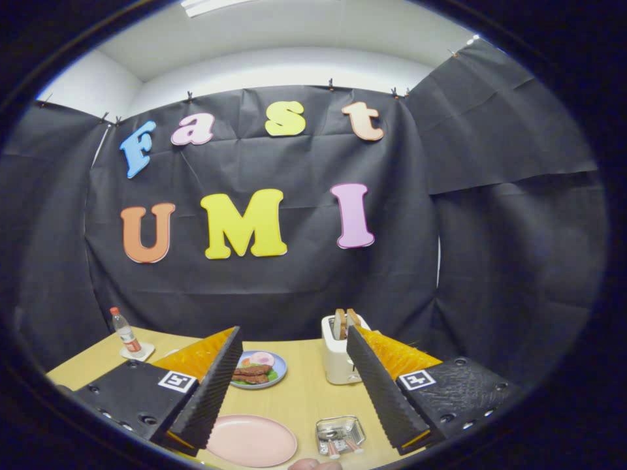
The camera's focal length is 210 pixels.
Between the toaster located at 338,356 and the food plate located at 260,369, the greater distance from the camera belongs to the food plate.
In this image, the depth of the surface at 122,211 is roughly 67 cm.
The camera is separated from the surface at 155,152 by 72 cm.
Comparing the surface at 148,207 with the surface at 397,134, the object at greater depth is the surface at 397,134.
